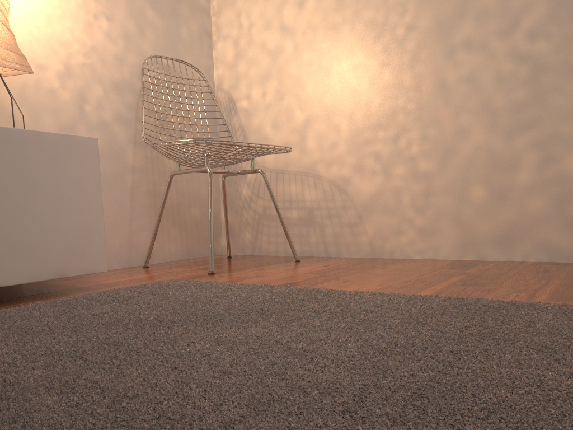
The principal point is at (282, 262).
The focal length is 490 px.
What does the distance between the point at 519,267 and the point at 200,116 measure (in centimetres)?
145

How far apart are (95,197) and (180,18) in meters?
1.28

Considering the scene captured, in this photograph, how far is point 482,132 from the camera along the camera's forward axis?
1806 millimetres

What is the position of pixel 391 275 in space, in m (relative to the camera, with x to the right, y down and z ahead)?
(0.34, 0.04, 1.54)

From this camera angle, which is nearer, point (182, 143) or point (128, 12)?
point (182, 143)

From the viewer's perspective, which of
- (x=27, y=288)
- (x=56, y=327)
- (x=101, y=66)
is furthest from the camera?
(x=101, y=66)

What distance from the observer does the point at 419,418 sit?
0.45 metres

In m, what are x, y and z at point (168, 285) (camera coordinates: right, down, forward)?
(-0.31, 0.06, 1.34)

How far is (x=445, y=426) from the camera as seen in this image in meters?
0.43

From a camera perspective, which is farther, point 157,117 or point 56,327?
point 157,117

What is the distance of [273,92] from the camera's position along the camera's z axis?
230cm

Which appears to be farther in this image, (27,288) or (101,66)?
(101,66)

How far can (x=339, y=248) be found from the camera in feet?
7.18

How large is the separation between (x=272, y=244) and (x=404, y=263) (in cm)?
74

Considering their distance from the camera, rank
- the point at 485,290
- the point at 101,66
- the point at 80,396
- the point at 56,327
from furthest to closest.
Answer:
the point at 101,66 → the point at 485,290 → the point at 56,327 → the point at 80,396

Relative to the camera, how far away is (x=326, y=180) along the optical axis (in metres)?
2.19

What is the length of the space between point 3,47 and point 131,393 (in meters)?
1.28

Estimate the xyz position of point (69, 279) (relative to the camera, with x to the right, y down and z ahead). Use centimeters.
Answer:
(-76, 6, 175)

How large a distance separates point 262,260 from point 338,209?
40 centimetres

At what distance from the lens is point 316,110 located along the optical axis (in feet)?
7.15

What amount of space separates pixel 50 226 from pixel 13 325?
0.49 meters

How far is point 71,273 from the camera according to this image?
1.37m

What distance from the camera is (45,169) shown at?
1.30 m
